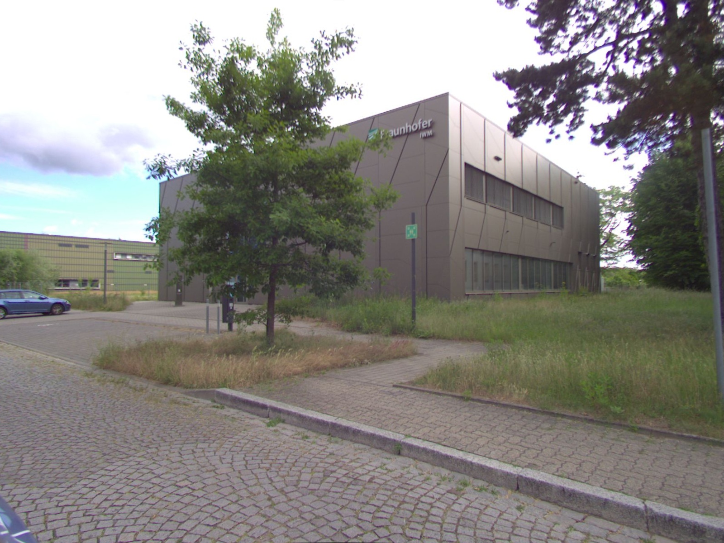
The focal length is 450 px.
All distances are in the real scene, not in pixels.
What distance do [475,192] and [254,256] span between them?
17118mm

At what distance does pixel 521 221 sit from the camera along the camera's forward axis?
27909 mm

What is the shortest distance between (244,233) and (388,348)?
4.08 metres

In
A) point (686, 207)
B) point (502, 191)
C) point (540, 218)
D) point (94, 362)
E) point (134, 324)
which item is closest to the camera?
point (94, 362)

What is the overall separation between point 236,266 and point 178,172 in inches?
77.4

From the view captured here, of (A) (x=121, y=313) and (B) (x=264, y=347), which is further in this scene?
(A) (x=121, y=313)

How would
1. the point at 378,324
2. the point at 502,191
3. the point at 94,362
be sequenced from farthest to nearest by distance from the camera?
the point at 502,191, the point at 378,324, the point at 94,362

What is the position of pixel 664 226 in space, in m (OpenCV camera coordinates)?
(27.98, -4.04, 43.04)

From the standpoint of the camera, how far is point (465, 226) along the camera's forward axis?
21.9 m

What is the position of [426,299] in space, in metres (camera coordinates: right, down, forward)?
(2.58, 1.09, 18.29)

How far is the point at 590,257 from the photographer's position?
1615 inches

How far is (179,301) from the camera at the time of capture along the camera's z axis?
96.2 feet

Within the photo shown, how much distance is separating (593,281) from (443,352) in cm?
3623

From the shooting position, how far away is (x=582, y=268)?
38.9m

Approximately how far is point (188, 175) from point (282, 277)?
323cm

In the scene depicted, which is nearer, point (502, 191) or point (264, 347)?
point (264, 347)

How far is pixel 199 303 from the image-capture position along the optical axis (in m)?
33.5

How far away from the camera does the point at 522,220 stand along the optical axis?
27953mm

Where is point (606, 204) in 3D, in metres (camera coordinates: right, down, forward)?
(40.45, -10.83, 76.70)

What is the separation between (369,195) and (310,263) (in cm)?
184

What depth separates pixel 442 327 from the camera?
13.2 m

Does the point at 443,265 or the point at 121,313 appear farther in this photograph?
the point at 121,313

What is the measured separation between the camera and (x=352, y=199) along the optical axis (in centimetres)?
880
